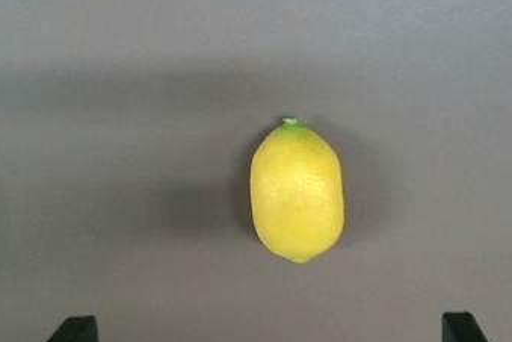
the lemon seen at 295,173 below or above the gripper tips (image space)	above
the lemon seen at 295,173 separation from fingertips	18.3 centimeters
